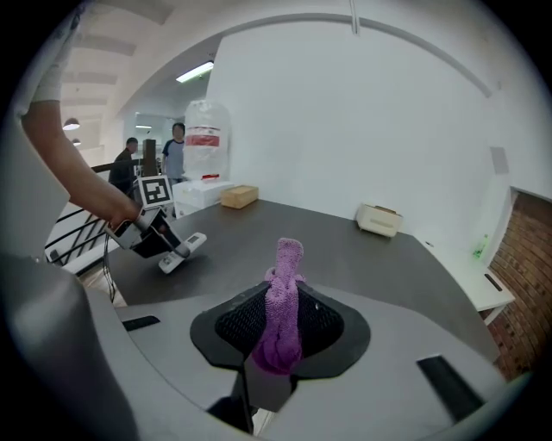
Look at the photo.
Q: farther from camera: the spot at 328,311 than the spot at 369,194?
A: No.
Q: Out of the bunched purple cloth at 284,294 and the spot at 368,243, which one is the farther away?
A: The spot at 368,243.
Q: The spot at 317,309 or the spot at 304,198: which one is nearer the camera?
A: The spot at 317,309.
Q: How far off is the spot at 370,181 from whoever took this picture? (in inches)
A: 24.3 inches.
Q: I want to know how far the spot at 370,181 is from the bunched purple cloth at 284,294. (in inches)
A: 30.1 inches.
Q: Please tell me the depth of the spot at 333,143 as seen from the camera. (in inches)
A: 23.9 inches.
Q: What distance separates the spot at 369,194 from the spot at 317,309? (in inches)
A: 30.2 inches.
